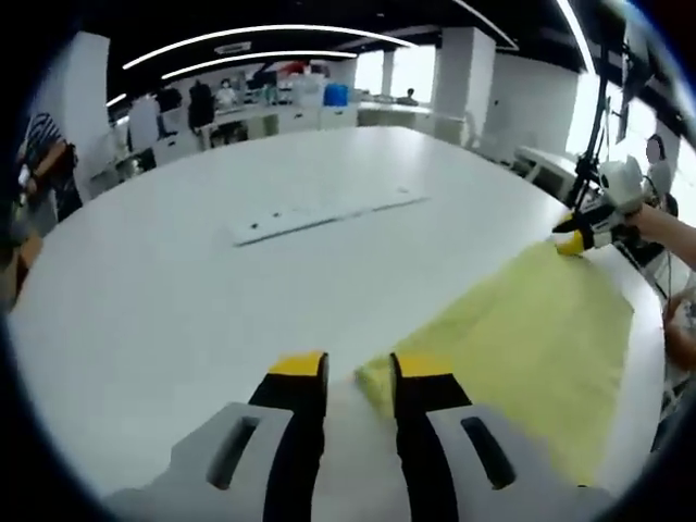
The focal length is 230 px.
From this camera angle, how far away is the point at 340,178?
0.372 metres

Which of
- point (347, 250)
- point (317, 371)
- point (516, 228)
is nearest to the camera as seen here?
point (317, 371)

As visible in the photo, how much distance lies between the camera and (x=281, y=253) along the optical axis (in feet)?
0.737

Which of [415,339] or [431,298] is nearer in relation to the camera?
[415,339]

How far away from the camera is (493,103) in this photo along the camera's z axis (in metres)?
3.075

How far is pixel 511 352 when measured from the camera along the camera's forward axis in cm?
14.3

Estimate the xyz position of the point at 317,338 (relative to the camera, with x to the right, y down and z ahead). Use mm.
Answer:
(-29, 59, 157)

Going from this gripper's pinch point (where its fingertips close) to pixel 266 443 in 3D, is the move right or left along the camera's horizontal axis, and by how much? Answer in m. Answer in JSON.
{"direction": "left", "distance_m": 0.023}

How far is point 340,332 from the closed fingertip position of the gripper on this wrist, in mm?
40

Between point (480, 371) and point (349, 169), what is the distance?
15.11 inches

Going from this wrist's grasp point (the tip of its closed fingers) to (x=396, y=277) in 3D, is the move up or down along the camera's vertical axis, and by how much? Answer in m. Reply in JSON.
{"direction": "up", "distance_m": 0.031}

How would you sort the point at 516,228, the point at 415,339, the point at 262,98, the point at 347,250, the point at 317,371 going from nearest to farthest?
the point at 317,371 → the point at 415,339 → the point at 347,250 → the point at 516,228 → the point at 262,98

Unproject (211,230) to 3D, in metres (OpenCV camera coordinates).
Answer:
(-0.187, -0.034, 0.251)

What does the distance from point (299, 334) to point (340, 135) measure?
2.164 feet

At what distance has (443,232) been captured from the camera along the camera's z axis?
26.9 cm

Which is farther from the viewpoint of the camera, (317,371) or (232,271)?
(232,271)

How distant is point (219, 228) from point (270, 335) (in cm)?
17.4

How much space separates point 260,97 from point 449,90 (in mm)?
4058

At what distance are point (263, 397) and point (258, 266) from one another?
0.521 feet

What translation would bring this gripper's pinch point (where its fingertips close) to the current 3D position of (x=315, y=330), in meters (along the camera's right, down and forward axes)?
(-0.029, 0.004, 0.039)

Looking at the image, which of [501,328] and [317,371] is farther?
[501,328]

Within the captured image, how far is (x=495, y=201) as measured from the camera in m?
0.359

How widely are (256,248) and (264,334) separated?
0.349 ft

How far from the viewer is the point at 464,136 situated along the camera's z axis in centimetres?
273.8

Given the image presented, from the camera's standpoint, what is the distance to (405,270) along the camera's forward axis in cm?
21.6

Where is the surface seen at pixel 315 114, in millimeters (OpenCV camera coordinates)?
(-385, -1299, 1803)

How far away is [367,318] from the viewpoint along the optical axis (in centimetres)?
17.4
